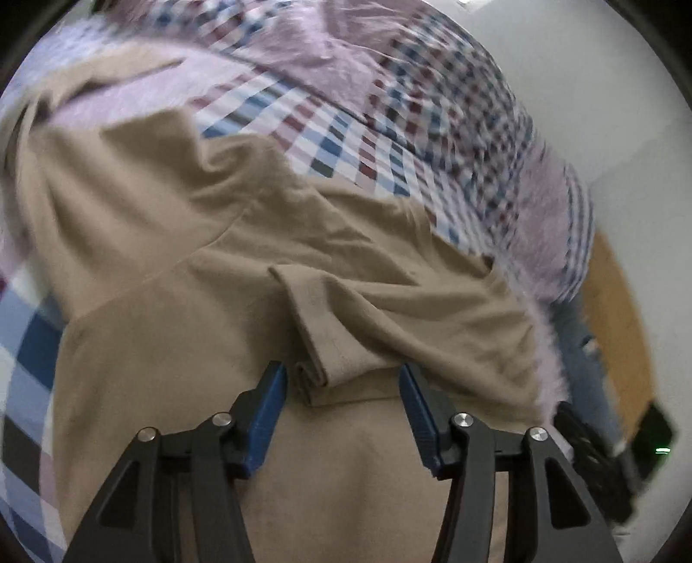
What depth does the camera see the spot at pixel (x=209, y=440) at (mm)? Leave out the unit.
64
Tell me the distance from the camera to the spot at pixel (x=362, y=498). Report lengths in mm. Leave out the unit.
111
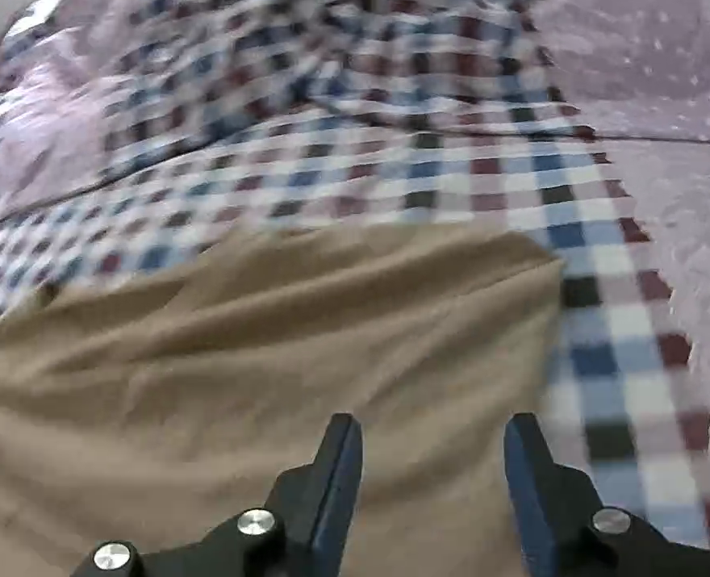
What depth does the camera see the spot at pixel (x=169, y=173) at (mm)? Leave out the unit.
485
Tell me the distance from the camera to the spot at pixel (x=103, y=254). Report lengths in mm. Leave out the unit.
391
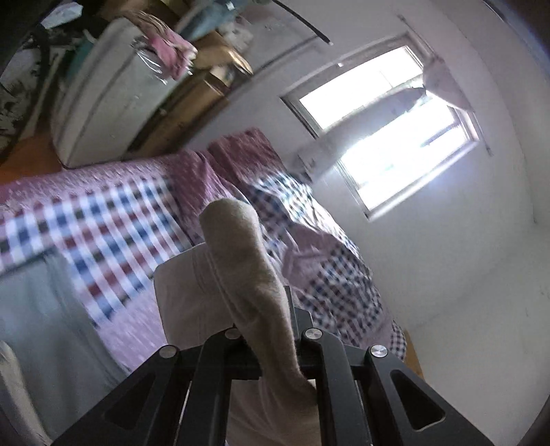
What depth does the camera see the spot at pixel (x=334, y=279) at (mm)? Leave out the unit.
887
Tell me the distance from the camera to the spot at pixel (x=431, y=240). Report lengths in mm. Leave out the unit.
1197
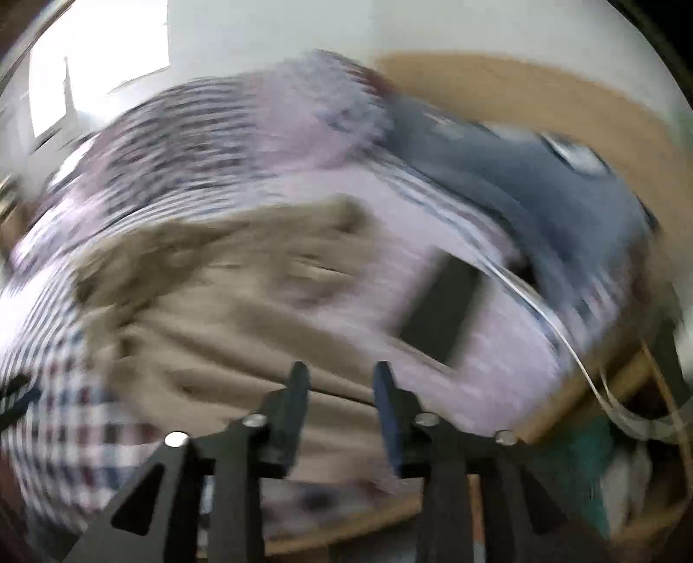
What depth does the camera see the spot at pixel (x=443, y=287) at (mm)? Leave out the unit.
302
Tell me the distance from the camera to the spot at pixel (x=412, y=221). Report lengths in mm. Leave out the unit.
427
